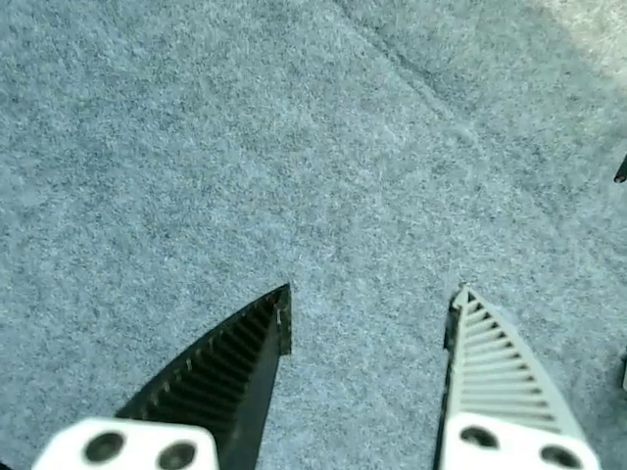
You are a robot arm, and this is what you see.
The distance from the surface at 522,73 to the surface at 312,59 is 10.0 cm.
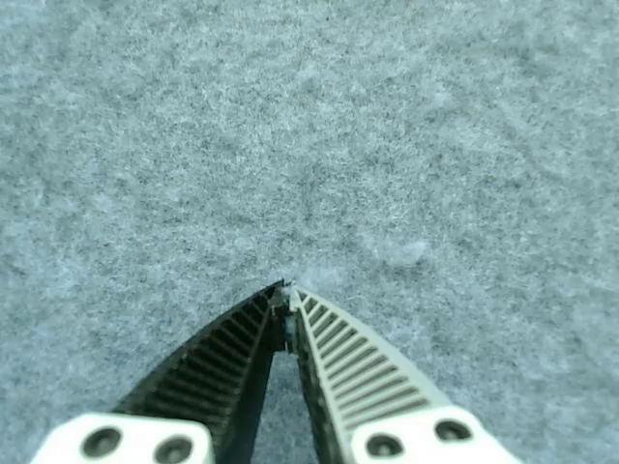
The distance from the surface at 403,407 to the surface at 61,236 is 16.4 cm.
